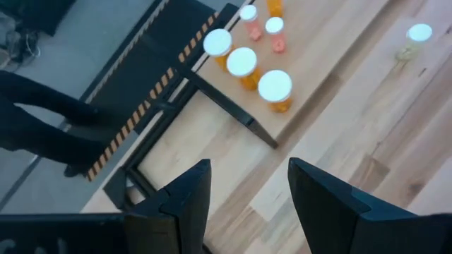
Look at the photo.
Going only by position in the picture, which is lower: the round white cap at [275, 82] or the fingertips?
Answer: the fingertips
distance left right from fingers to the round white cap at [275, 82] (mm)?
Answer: right by 54
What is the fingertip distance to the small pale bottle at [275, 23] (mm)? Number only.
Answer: 291
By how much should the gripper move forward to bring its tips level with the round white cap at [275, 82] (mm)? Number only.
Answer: 217
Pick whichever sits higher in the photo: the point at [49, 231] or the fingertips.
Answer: the fingertips
